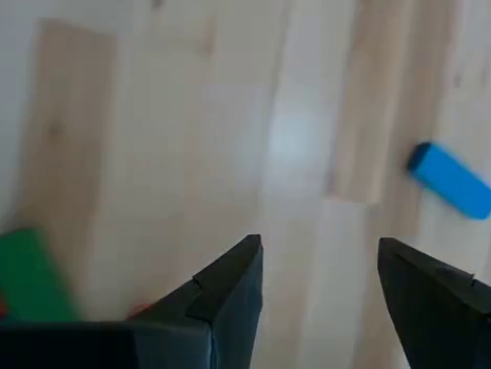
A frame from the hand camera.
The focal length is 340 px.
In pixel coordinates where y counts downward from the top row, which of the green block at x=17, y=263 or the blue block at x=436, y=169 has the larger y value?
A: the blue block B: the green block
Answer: B: the green block
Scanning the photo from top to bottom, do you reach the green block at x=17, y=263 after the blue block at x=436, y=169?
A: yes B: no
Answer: A: yes
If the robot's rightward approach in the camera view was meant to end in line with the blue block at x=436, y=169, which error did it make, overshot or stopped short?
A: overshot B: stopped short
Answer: B: stopped short
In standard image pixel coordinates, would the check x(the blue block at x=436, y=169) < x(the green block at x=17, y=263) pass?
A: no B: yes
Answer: A: no
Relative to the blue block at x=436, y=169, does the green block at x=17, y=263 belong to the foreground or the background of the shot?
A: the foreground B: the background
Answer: A: the foreground
